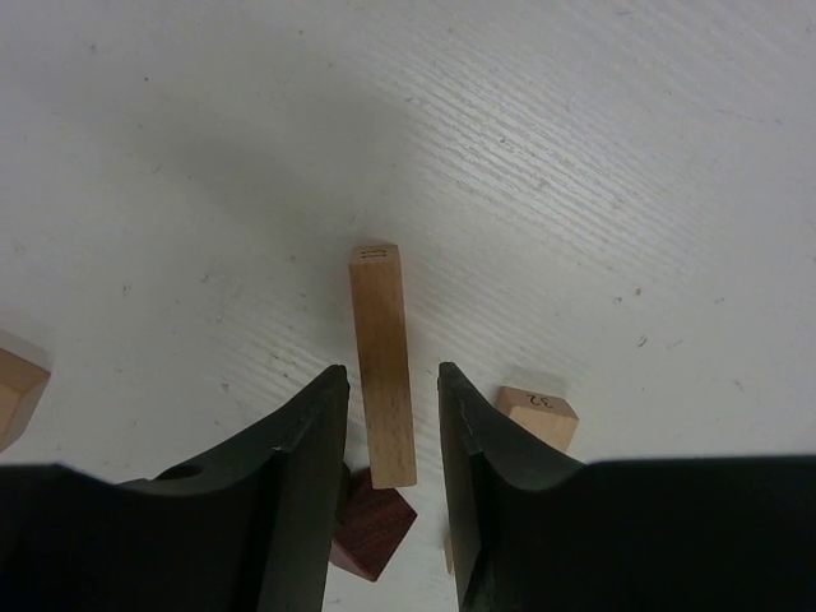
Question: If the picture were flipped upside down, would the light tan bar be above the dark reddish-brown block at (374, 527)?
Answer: No.

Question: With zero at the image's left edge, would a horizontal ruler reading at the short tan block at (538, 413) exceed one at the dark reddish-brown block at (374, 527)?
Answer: Yes.

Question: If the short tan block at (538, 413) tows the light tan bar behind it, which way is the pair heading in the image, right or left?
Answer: Right.

